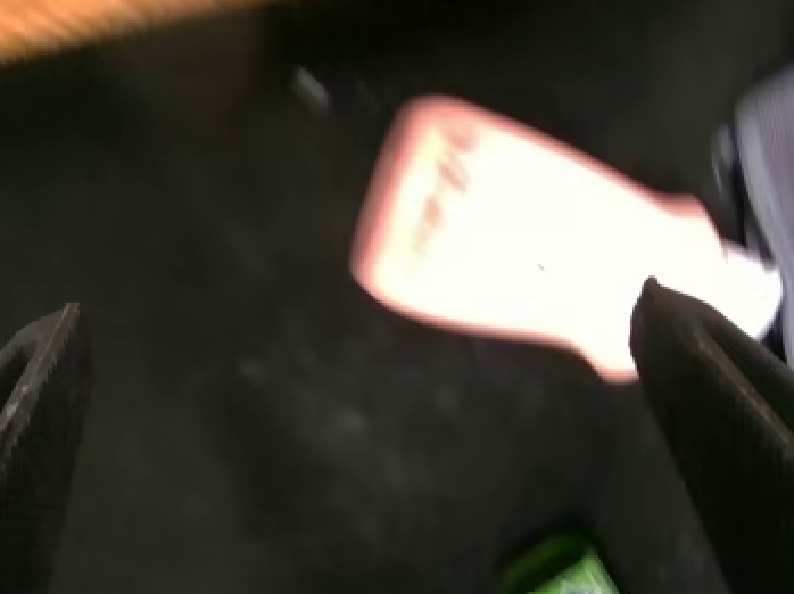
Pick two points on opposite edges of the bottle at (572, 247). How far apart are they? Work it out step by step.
True size ≈ 5.0 cm
Edge pixels: (537, 343), (604, 164)
Size in the image = √((604 − 537)² + (343 − 164)²) = 191 px
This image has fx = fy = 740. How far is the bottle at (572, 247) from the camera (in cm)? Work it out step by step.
Distance = focal length × true size / size in the image = 740 × 5.0 / 191 = 19.4 cm
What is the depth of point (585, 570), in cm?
21.2
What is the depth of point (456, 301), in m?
0.192
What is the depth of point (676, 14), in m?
0.213
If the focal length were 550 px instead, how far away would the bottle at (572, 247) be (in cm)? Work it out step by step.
Distance = focal length × true size / size in the image = 550 × 5.0 / 191 = 14.4 cm
